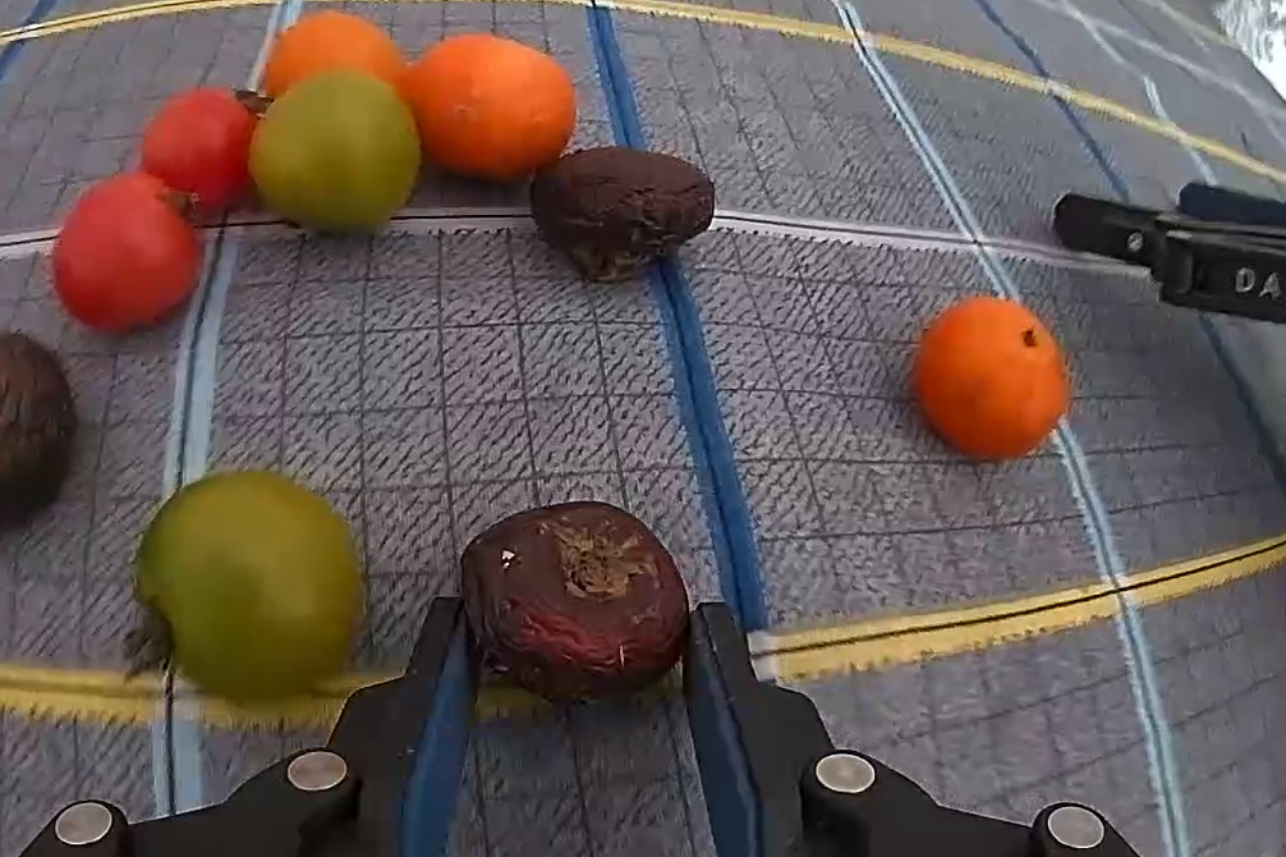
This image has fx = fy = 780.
Question: Suppose the orange located at (x=988, y=362) leans over sideways onto the green fruit located at (x=334, y=149). Which side of the orange located at (x=988, y=362) should be propped, left or right, camera's view?
A) right B) left
Answer: B)

Question: Suppose a haze effect is added that grows stronger toward the top of the picture; which of the dark wrinkled purple fruit located at (x=575, y=599) or the green fruit located at (x=334, y=149) looks hazier?
A) the dark wrinkled purple fruit B) the green fruit
Answer: B)

Question: Measuring each object's horizontal distance from the right edge of the image, which is closer, the green fruit located at (x=334, y=149) or the orange located at (x=988, y=362)?
A) the orange B) the green fruit
Answer: A)

Question: Moving straight at a fixed speed, which of the orange located at (x=988, y=362) or the dark wrinkled purple fruit located at (x=575, y=599) would take the camera fewer seconds to touch?
A) the dark wrinkled purple fruit B) the orange
Answer: A)

